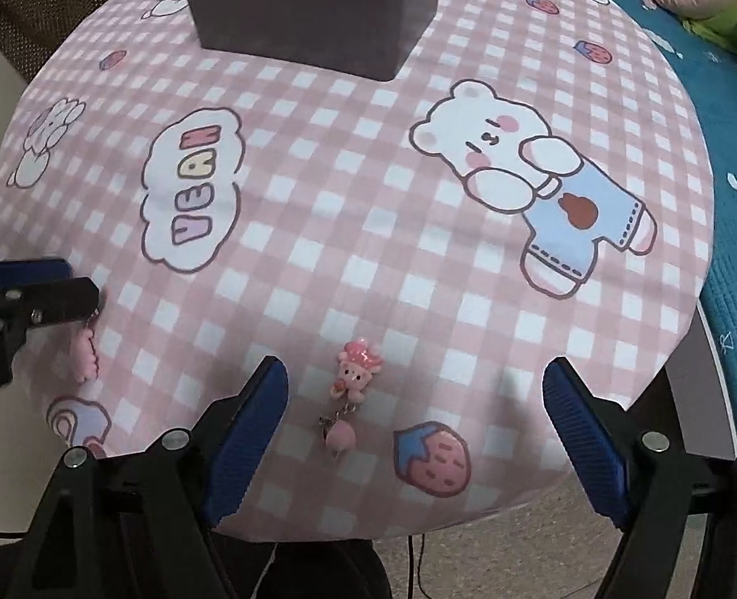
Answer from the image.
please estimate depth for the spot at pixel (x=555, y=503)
~70.7 centimeters.
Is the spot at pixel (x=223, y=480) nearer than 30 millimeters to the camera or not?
Nope.
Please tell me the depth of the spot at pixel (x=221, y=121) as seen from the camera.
~18.3 centimeters.
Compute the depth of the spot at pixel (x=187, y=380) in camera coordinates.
~14.5 centimeters.
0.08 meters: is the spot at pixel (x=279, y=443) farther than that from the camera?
Yep.
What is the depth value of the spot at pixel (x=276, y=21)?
~16.9 centimeters.
